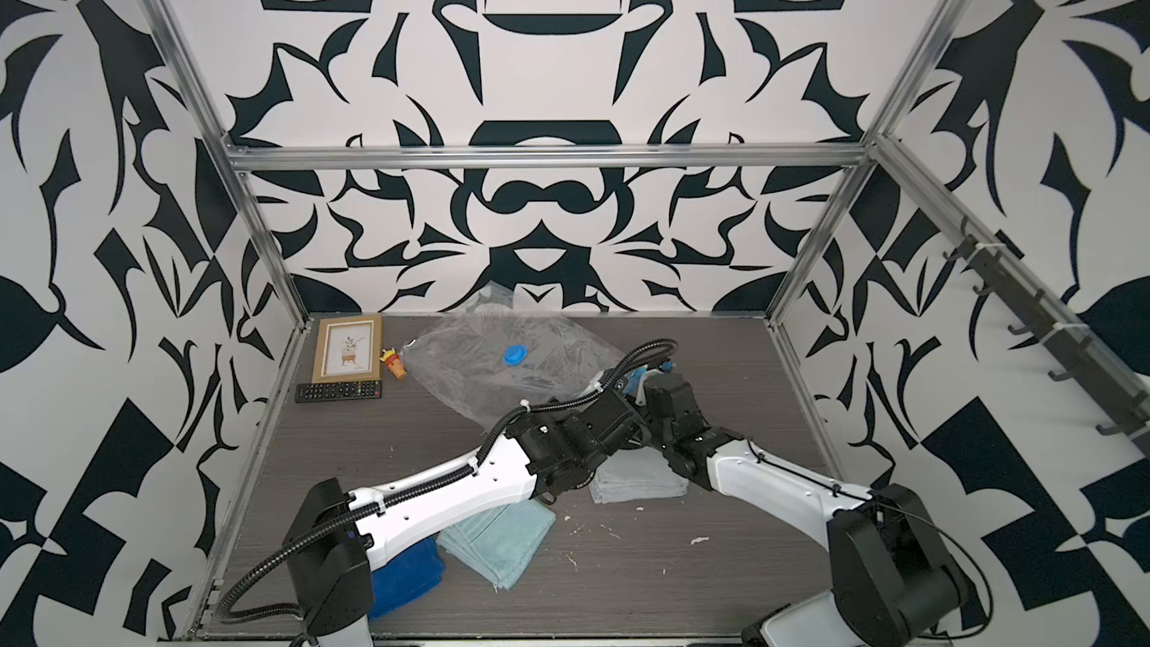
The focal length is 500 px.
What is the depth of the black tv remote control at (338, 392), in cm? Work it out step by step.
Physical span ≈ 18.2 cm
Endpoints: (293, 394), (382, 389)
Span in the image = √((382 − 293)² + (394 − 389)²) = 89 px
Depth = focal length × physical span / span in the image = 500 × 18.2 / 89 = 102.2 cm
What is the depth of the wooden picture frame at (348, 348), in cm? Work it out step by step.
Physical span ≈ 15.3 cm
Endpoints: (315, 348), (382, 348)
Span in the image = 382 − 315 = 67 px
Depth = focal length × physical span / span in the image = 500 × 15.3 / 67 = 114.2 cm
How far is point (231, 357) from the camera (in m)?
0.994
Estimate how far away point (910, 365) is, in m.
0.853
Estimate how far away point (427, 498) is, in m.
0.464
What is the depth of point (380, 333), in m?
1.175
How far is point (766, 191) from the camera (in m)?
1.015
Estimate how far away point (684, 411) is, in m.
0.693
